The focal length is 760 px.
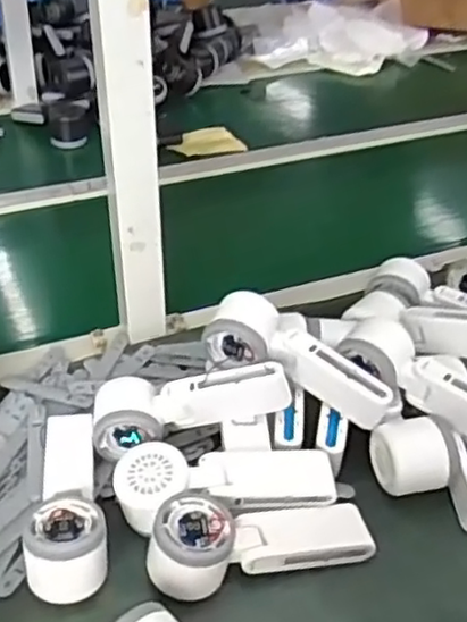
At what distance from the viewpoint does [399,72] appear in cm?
153.1

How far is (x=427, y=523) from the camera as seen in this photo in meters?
0.622

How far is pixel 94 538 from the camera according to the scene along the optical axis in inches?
21.18

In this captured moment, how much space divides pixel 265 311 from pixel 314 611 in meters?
0.245

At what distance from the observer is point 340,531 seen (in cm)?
58.1

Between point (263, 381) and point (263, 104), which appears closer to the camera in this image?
point (263, 381)

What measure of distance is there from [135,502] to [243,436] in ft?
0.386

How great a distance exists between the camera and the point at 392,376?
634 mm

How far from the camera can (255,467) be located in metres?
0.604

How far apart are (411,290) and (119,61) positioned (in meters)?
0.379

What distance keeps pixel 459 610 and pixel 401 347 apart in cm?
21.0

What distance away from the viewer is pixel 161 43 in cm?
143.3

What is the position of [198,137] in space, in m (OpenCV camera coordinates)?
(-0.057, -0.277, 1.207)

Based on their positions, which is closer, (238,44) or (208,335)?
(208,335)

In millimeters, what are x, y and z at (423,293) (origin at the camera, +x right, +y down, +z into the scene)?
(195, -18, 796)

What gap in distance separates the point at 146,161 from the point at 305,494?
1.020 ft

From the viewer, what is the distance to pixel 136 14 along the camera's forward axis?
587mm

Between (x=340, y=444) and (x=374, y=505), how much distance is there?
0.055 m

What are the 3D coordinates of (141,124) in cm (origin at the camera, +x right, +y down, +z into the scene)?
(-7.9, -16.0, 64.1)

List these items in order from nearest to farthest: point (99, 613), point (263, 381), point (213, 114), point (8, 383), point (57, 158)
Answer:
point (99, 613) < point (263, 381) < point (8, 383) < point (57, 158) < point (213, 114)

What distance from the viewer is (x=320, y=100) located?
60.40 inches

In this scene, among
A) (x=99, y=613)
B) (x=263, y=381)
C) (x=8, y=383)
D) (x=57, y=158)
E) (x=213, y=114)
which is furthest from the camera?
(x=213, y=114)

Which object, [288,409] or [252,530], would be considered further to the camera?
[288,409]
